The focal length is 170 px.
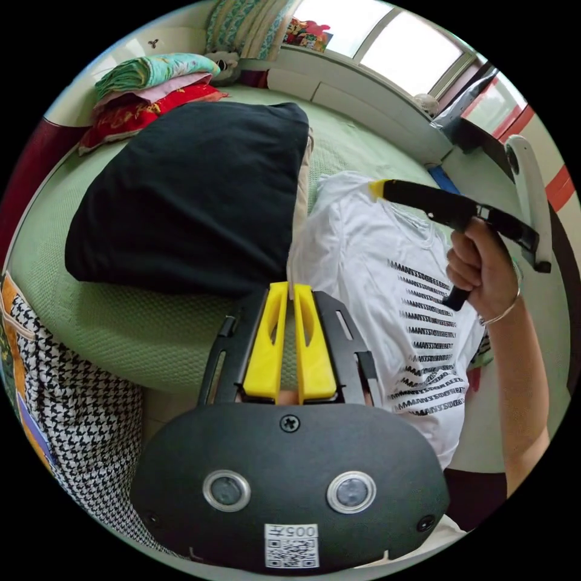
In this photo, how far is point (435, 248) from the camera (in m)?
0.336

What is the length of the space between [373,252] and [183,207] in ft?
0.862

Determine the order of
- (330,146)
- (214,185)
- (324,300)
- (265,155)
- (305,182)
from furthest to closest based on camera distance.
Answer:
(330,146) > (305,182) > (265,155) > (214,185) > (324,300)

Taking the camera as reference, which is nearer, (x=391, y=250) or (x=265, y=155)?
(x=265, y=155)

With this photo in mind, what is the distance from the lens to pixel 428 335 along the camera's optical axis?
23.7cm

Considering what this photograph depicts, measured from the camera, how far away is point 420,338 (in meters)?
0.232

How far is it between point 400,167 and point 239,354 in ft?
3.023

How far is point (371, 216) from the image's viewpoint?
28.0cm

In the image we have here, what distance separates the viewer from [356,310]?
21.3 centimetres

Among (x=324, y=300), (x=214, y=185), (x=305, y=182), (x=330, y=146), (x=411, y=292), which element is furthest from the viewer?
(x=330, y=146)

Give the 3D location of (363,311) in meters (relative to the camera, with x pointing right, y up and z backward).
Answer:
(0.093, -0.022, -0.213)

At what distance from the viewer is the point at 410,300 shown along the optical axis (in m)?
0.252

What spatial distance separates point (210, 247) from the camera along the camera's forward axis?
0.430 ft

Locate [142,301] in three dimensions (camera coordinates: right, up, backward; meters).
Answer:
(-0.163, -0.008, -0.140)

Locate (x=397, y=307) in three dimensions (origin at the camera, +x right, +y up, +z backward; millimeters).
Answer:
(164, -21, -236)

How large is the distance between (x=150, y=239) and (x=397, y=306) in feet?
1.043

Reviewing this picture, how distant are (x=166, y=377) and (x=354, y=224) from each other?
340 mm

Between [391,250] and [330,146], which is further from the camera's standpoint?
[330,146]

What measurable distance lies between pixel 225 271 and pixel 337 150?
1.537 ft

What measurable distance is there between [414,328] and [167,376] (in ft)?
1.148

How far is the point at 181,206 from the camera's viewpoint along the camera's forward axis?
0.116 metres

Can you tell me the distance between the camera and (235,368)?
6.8cm

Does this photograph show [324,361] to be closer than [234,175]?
Yes
